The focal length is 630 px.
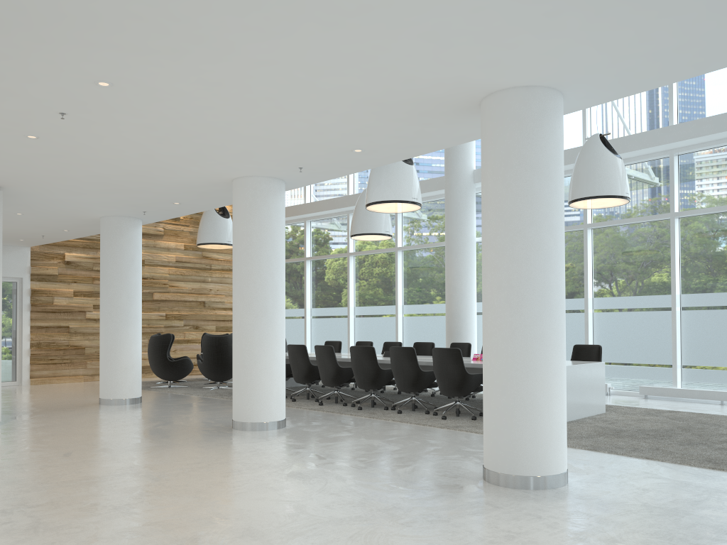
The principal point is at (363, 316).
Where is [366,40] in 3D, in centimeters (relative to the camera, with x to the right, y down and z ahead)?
(2, -179, 407)

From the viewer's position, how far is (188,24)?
12.7 feet

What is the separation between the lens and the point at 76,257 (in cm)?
1479

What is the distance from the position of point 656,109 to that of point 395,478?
30.3ft

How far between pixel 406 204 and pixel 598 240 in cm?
456

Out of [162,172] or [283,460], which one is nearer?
[283,460]

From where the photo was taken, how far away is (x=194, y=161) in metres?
7.00

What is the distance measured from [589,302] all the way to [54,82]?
32.4 ft

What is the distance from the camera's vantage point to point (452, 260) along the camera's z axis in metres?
13.2

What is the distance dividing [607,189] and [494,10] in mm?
5948

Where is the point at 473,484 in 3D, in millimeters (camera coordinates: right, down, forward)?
(871, 1328, 4967)

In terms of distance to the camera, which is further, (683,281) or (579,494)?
(683,281)

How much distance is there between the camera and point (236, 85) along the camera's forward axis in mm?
4824

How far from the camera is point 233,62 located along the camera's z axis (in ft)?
14.5

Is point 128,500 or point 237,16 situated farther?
point 128,500

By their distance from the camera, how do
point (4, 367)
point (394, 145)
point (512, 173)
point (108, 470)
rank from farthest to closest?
point (4, 367), point (394, 145), point (108, 470), point (512, 173)

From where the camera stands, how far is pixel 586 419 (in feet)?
27.3

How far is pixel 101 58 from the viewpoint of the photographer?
4335 mm

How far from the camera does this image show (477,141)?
13.9 metres

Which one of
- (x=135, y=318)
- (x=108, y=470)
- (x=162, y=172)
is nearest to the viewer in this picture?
(x=108, y=470)

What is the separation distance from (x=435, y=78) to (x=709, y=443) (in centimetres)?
475

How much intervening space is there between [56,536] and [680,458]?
17.0ft

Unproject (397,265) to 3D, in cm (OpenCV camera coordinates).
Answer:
(83, -124, 1522)
